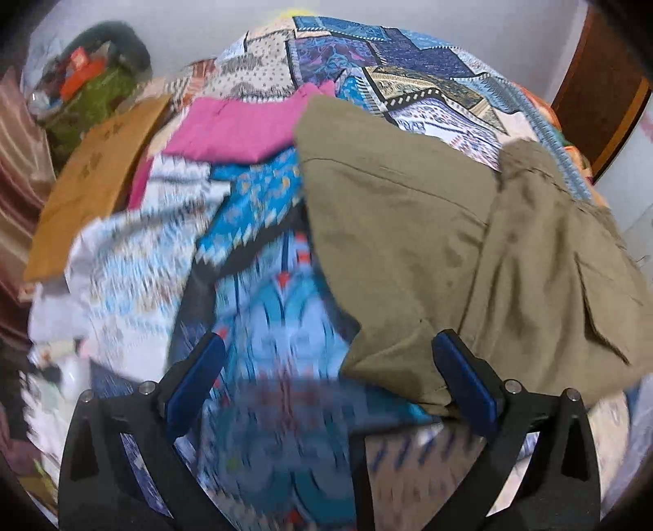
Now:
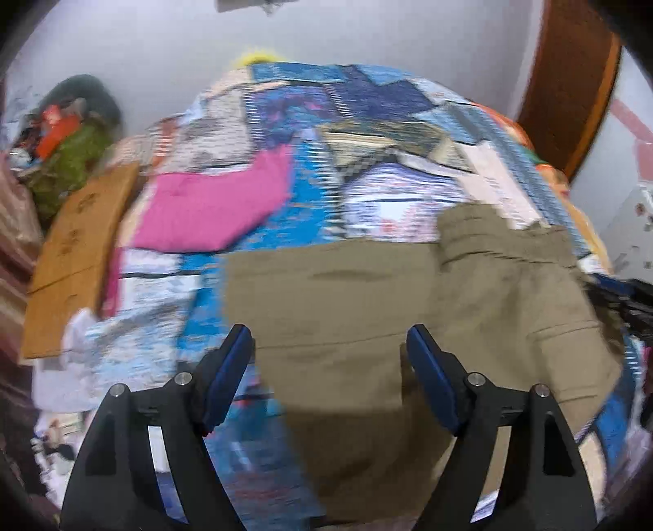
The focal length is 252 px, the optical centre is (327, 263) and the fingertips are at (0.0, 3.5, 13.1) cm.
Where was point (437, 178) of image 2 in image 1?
[478, 126]
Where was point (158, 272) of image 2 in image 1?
[189, 177]
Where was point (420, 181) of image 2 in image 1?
[463, 122]
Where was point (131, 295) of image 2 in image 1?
[156, 197]
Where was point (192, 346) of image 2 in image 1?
[218, 245]
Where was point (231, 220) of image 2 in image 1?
[270, 137]
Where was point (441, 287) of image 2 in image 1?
[500, 199]
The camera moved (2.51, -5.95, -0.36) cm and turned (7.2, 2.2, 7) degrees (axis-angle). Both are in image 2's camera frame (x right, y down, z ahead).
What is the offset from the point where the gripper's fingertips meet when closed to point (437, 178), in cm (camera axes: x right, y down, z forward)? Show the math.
Same point in image 1: (478, 126)
Lens distortion: too large to triangulate
Depth by eye ≈ 26.7 cm
Right of the camera ≈ 13.0 cm
Down from the camera ≈ -10.1 cm
From the fingertips = (right, down, depth) - fingertips = (13.0, -10.1, 26.7) - (0.0, 3.5, 13.1) = (13.0, -13.6, 13.6) cm
Would the fingertips close on that exact spot? no
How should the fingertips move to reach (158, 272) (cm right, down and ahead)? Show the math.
Same point in image 1: (189, 177)
Lens distortion: too large to triangulate
Depth by eye ≈ 26.6 cm
Right of the camera ≈ -21.4 cm
Down from the camera ≈ 1.1 cm
From the fingertips = (right, down, depth) - fingertips = (-21.4, 1.1, 26.6) - (0.0, 3.5, 13.1) = (-21.4, -2.4, 13.5) cm
Would the fingertips close on that exact spot? no
